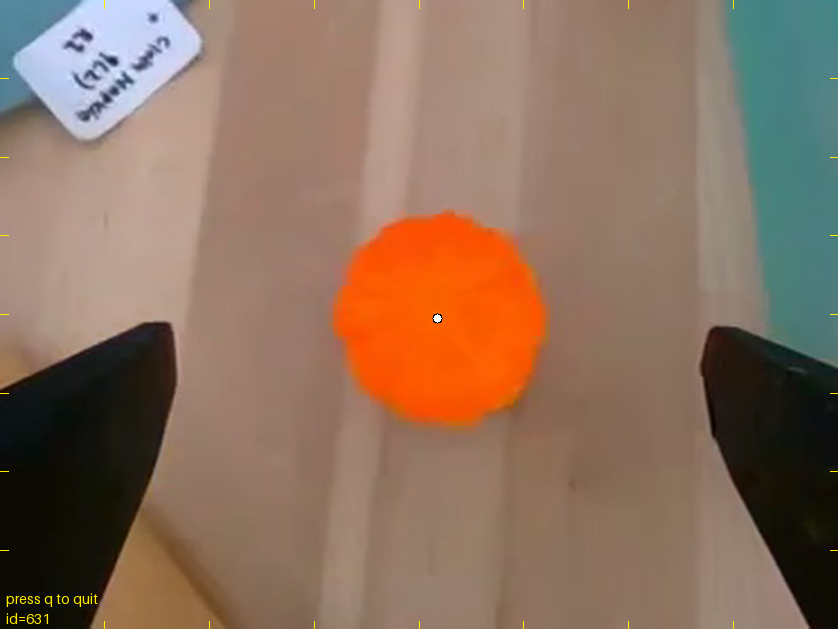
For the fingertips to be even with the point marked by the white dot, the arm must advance 5.1 centimeters.
